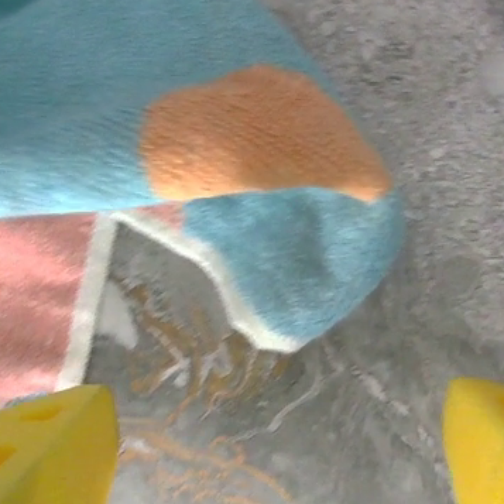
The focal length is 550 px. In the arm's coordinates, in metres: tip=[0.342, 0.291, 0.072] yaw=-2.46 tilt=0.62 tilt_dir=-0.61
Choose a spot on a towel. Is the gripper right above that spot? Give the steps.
Towel: pixel (36, 50)
Spot straight below the gripper: (318, 363)
Gap right in the image ≈ -0.054 m
Gap up in the image ≈ 0.073 m
Image right, in the arm's axes = (cos(yaw), sin(yaw)) = (cos(-2.46), sin(-2.46)) = (-0.777, -0.630)
Image up, in the arm's axes = (-sin(yaw), cos(yaw)) = (0.630, -0.777)
Move = gap right × image right + gap up × image up = -0.054 × (-0.777, -0.630) + 0.073 × (0.630, -0.777) = (0.088, -0.023) m
Target = tip + move = (0.342, 0.291) + (0.088, -0.023) = (0.430, 0.268) m
Length of the move = √(0.088² + (-0.023)²) = 0.091 m
Lined up (within 0.02 m)? 0.091 ≥ 0.02, so no
